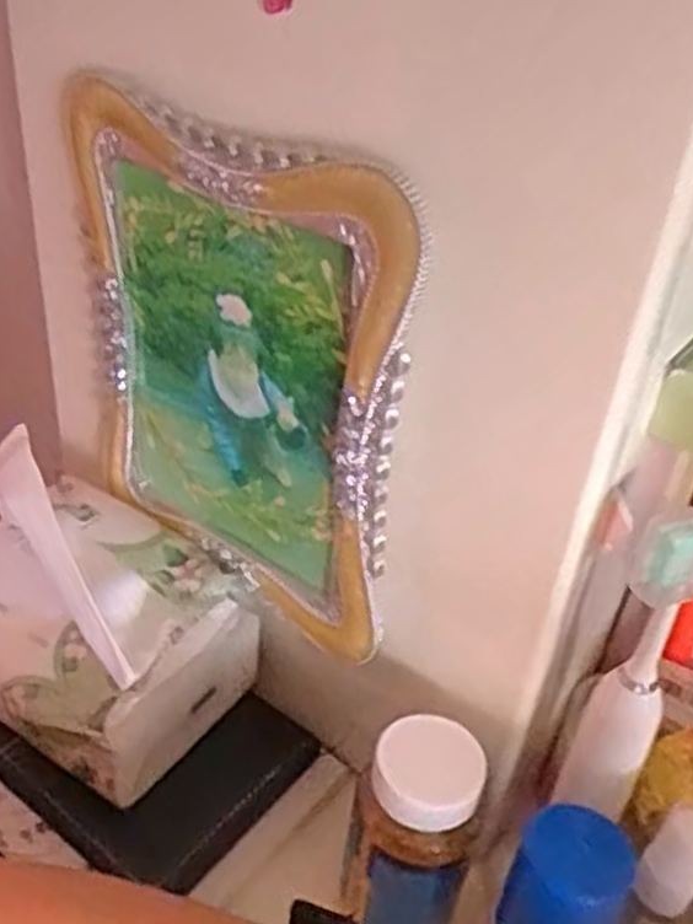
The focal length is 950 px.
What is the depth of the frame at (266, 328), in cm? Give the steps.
Endpoints: (321, 142), (321, 648)
Physical size ~ 18.6 cm
Size in pixels = 648 - 142 = 506 px
Distance = focal length * physical size / size in pixels = 950 * 18.6 / 506 = 34.9 cm
